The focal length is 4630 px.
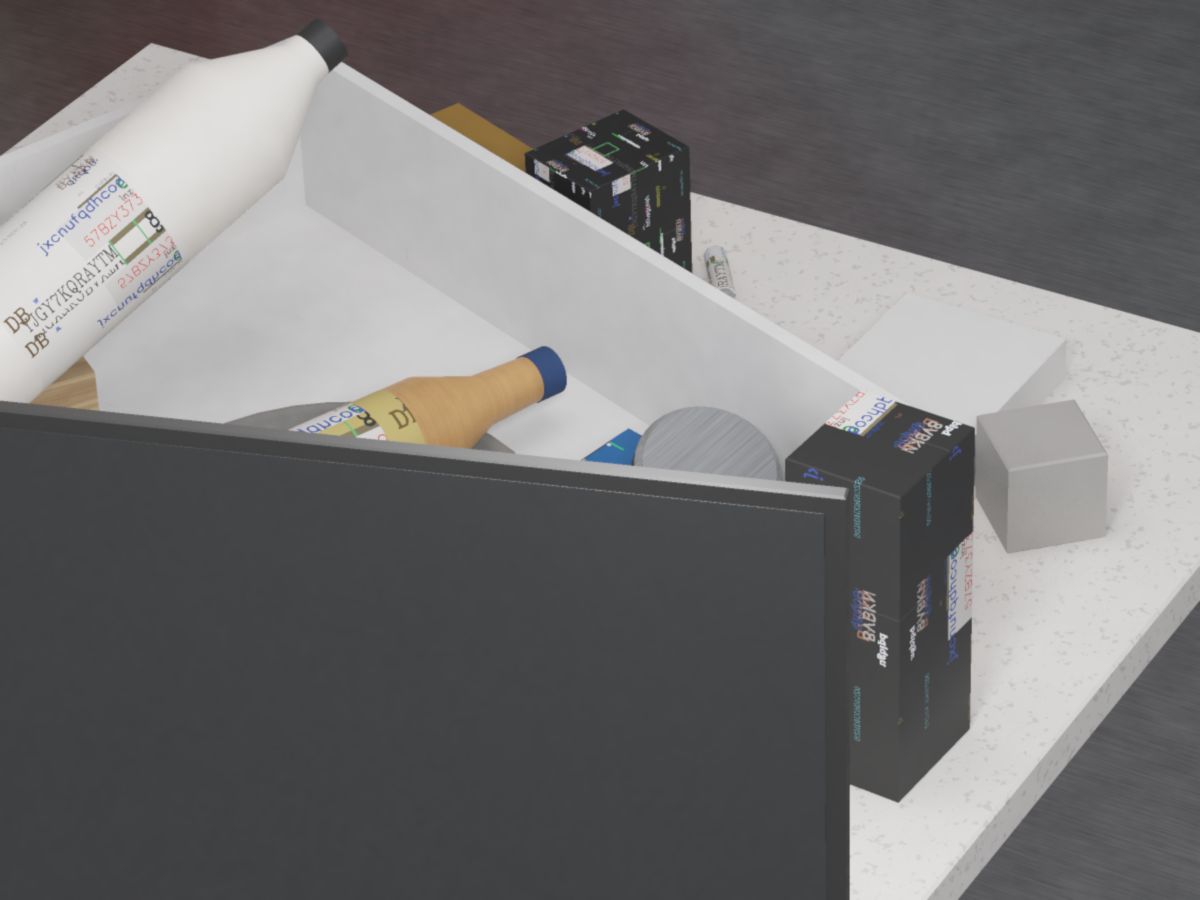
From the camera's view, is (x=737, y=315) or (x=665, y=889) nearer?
(x=665, y=889)

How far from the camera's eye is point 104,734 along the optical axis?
2.053 meters

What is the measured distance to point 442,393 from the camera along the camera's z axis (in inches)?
105.42

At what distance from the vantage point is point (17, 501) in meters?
1.990

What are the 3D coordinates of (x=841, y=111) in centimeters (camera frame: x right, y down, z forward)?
(23.1, -32.4, 443.4)

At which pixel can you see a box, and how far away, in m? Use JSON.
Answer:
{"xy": [902, 581], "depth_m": 2.380}

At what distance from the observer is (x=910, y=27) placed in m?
4.566

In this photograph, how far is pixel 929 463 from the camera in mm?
2373

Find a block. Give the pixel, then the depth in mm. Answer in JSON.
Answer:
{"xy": [1041, 476], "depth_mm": 2619}

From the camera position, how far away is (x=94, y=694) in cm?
204.1

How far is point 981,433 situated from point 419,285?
42.2cm

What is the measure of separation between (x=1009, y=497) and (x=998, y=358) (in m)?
0.161

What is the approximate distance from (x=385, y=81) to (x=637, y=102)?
9.90 inches

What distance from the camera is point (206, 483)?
77.20 inches

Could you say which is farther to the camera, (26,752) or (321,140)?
(321,140)

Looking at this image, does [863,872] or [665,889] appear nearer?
[665,889]

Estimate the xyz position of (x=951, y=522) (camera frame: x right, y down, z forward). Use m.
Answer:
(0.183, 0.038, 2.410)

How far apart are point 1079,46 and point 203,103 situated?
1.977 m

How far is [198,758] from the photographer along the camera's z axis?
204.8cm
